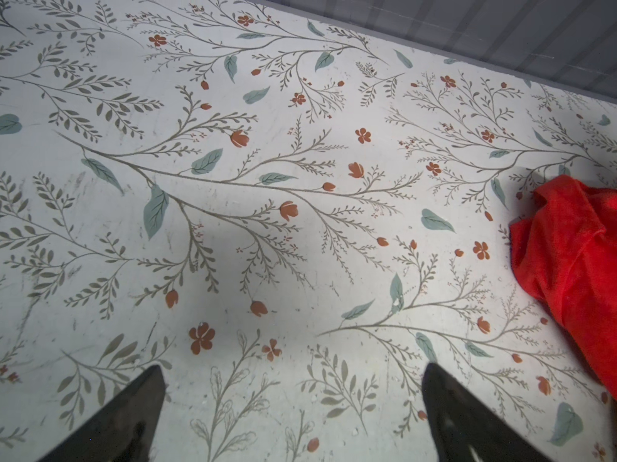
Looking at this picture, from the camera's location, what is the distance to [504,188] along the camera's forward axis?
0.886 ft

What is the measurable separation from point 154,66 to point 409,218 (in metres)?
0.261

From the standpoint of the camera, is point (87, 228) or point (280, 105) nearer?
point (87, 228)

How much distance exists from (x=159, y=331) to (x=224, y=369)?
1.82 inches

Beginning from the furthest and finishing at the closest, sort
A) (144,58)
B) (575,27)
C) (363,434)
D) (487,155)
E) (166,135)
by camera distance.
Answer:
(575,27), (487,155), (144,58), (166,135), (363,434)

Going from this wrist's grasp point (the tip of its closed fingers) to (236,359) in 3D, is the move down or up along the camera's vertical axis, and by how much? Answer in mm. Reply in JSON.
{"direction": "down", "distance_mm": 25}

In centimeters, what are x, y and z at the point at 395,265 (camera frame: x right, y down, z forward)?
(6.9, 2.6, 21.2)

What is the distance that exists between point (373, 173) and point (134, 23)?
264 mm

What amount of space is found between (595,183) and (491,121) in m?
0.128

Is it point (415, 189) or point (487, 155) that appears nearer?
point (415, 189)

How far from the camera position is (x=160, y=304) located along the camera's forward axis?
0.162m

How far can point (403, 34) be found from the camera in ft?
1.166

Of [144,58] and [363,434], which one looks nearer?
[363,434]

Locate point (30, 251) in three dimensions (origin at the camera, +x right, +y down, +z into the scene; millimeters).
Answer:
(-177, 12, 154)

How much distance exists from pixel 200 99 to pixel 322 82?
12.2 cm

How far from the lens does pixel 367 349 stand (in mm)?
183

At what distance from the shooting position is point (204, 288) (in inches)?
6.77

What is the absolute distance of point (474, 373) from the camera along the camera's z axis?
19.6 cm

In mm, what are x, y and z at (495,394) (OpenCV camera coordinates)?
(133, 109, 194)

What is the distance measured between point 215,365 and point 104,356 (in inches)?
2.54

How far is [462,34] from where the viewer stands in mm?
354

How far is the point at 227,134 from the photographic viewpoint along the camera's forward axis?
0.716 ft

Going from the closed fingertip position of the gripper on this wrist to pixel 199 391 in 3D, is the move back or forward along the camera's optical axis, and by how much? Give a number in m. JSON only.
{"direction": "forward", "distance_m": 0.057}

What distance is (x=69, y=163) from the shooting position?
17.9cm

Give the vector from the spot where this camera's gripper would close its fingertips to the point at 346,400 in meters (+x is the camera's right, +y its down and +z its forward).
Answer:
(0.031, 0.051, 0.075)

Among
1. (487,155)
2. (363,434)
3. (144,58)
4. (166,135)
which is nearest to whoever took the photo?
(363,434)

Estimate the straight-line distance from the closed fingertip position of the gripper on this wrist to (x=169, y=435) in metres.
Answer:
0.102
